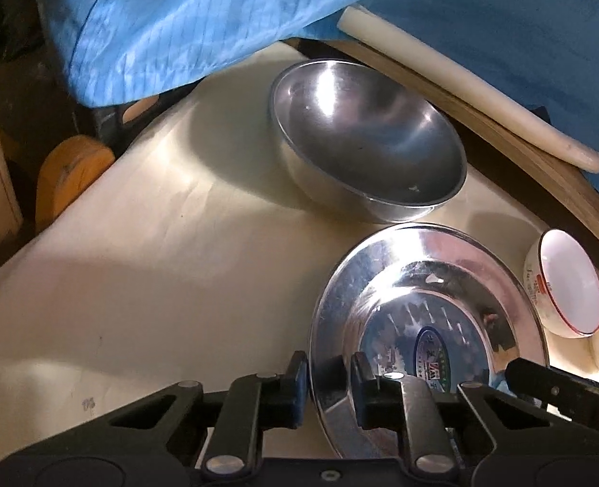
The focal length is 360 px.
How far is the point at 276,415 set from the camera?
92mm

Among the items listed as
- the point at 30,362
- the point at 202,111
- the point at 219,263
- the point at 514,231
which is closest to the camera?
the point at 30,362

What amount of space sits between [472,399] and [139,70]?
18.8 cm

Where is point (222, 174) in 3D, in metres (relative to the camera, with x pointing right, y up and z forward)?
(-0.046, 0.041, 0.207)

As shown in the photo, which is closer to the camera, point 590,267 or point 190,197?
point 190,197

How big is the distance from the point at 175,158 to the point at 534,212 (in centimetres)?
28.1

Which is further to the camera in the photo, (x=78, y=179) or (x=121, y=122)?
(x=121, y=122)

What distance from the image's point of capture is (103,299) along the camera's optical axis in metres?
0.147

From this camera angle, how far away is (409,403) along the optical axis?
0.262ft

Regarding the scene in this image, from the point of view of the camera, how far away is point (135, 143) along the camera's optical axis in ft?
0.576

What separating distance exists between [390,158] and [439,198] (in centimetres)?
5.2

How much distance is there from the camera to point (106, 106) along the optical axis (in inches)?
6.26

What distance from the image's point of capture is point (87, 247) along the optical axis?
0.142 m

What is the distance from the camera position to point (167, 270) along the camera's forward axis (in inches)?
6.61

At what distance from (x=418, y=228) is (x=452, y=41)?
0.156m

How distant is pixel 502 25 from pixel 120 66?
247 mm

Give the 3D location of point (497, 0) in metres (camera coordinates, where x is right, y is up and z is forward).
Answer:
(0.131, 0.175, 0.179)

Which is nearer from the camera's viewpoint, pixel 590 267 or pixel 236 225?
pixel 236 225

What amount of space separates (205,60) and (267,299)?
0.417ft

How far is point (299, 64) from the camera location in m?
0.201

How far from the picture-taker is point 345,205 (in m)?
0.178

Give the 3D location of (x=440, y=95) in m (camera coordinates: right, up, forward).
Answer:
(0.092, 0.101, 0.214)

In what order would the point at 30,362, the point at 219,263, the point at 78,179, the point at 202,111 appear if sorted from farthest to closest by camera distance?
the point at 202,111 > the point at 219,263 > the point at 78,179 > the point at 30,362
